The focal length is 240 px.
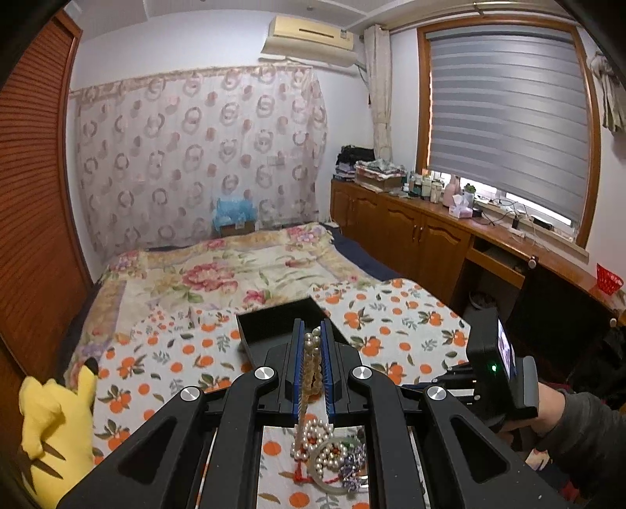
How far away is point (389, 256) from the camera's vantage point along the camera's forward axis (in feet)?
6.015

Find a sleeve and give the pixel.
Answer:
(578, 435)

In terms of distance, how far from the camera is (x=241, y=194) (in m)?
2.011

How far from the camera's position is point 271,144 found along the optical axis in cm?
190.6

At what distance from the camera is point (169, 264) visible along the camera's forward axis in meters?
1.164

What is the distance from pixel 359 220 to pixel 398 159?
0.705 metres

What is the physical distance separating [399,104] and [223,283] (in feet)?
6.940

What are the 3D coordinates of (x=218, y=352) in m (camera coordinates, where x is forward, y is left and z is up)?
(0.347, 0.150, -0.138)

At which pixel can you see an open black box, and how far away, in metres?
(270, 320), 0.375 metres

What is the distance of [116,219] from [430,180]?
2630 mm

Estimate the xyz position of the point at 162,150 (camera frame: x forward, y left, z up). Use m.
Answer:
(1.500, 1.216, 0.932)

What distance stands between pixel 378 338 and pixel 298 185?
78.24 inches

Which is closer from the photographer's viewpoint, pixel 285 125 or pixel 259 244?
pixel 259 244

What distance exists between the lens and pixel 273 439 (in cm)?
23.4

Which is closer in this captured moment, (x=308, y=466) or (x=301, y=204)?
(x=308, y=466)

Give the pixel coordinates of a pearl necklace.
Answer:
(312, 364)

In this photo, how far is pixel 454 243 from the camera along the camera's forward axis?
1.265 meters

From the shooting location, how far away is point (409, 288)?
532 millimetres

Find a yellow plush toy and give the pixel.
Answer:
(51, 422)

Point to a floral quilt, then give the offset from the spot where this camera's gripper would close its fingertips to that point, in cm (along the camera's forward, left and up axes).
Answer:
(219,274), offset (97.8, 45.1, -0.3)

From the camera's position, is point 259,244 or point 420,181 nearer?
point 259,244

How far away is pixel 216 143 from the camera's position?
1.701m
